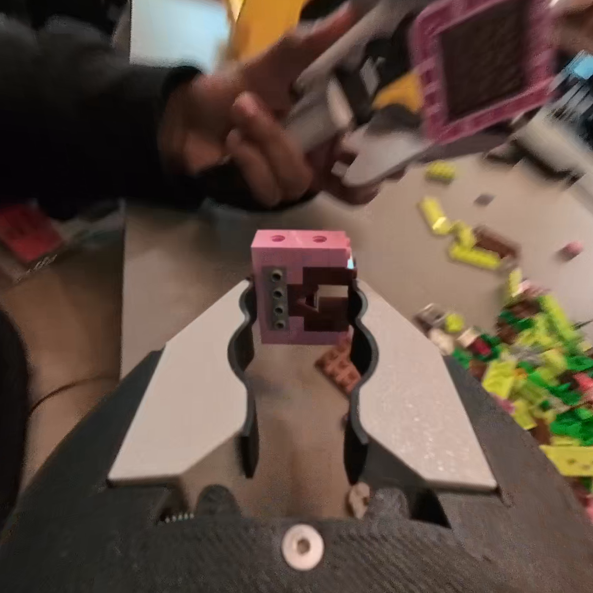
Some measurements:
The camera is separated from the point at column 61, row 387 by 0.22 metres.
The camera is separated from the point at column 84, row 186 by 0.24 metres.
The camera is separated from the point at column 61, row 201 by 0.27 metres.
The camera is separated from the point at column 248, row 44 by 0.39 metres.
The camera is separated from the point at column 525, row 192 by 0.44 metres.
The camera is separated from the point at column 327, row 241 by 0.13 metres.
